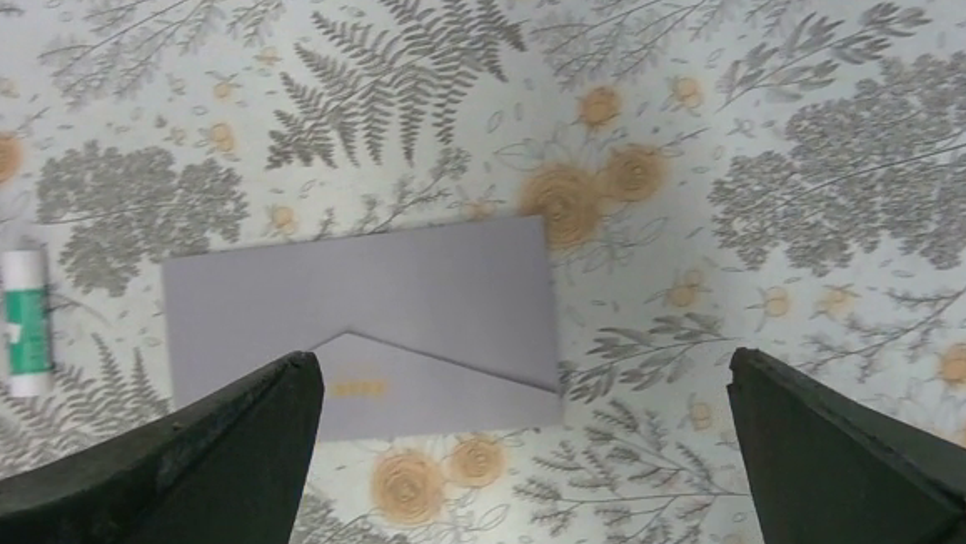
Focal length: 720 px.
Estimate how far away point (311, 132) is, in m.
0.40
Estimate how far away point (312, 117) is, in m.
0.40
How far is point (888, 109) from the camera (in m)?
0.36
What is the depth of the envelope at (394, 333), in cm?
40.7
